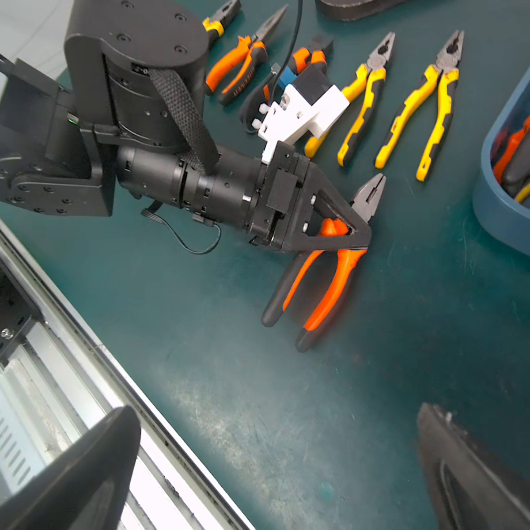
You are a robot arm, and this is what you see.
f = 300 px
Question: The held pliers @ (343, 281) stays still: does the gripper need to go right to line up with it?
Options: Yes | No
Answer: Yes

Question: Moving the gripper 200mm ahead, are its fingertips carried past the held pliers @ (343, 281)?
Options: No | Yes
Answer: Yes

